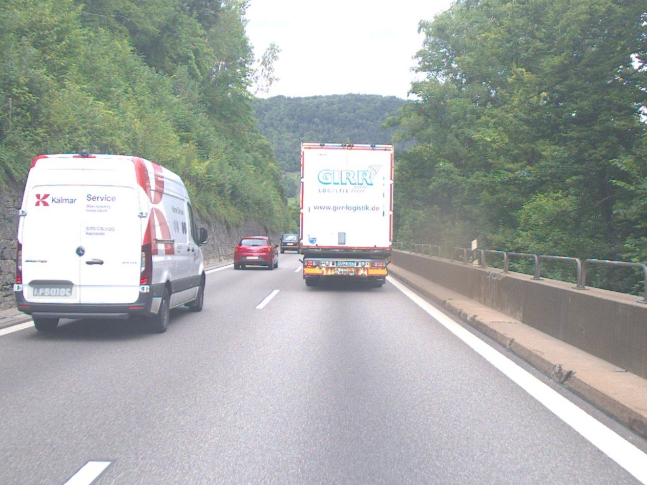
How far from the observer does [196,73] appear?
62.6 m

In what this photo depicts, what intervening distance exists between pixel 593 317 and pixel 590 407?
263 centimetres

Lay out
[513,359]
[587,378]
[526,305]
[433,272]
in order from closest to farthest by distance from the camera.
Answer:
[587,378]
[513,359]
[526,305]
[433,272]

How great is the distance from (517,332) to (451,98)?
47360 millimetres

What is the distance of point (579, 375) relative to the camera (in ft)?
27.8

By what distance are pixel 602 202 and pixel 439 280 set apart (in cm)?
673

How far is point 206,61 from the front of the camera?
71.7m

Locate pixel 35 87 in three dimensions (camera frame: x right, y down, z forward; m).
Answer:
(-6.81, -3.50, 19.81)

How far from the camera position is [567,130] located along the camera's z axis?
2804 centimetres

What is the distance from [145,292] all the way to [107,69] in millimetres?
21733

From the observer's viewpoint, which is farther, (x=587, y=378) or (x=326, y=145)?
(x=326, y=145)

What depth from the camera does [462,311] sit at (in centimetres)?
1643

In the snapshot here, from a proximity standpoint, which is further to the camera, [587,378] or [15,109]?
[15,109]

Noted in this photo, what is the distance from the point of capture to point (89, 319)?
35.3ft

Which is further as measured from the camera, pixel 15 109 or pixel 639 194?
pixel 639 194

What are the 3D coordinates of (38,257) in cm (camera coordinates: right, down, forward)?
(-368, 19, 1085)

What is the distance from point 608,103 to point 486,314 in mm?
10359

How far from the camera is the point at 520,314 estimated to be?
47.0ft

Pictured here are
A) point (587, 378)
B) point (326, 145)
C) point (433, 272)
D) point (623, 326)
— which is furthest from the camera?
point (433, 272)

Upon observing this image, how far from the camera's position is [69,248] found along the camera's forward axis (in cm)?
1087

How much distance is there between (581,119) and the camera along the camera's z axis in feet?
80.0

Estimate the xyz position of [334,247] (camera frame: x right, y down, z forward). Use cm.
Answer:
(30, 11, 2210)

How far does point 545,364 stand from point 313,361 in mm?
2779
